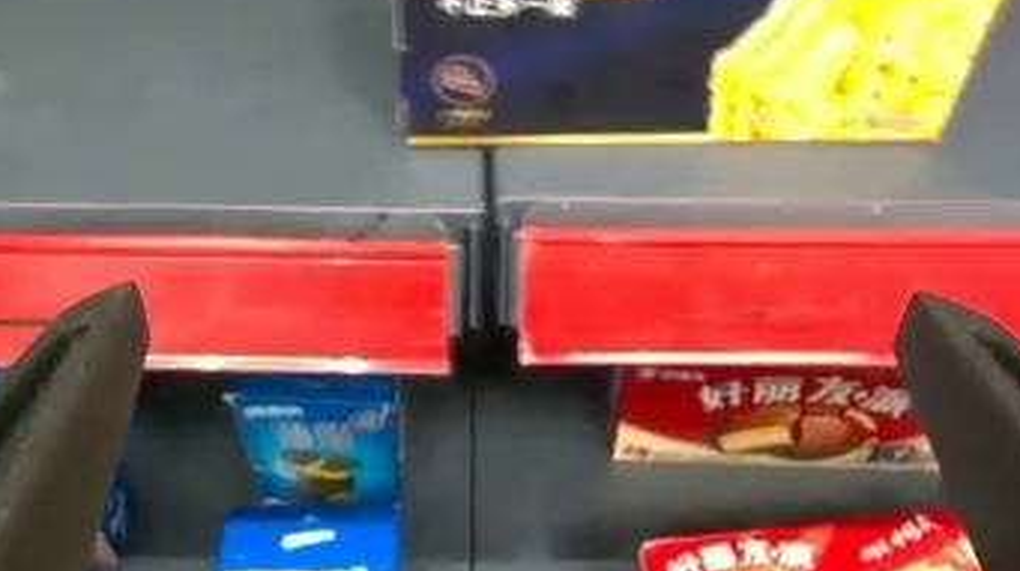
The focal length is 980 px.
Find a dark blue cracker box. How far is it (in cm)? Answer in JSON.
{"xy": [321, 423], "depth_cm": 59.1}
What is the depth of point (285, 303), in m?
0.276
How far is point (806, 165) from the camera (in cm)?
27.7
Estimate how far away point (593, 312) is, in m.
0.275
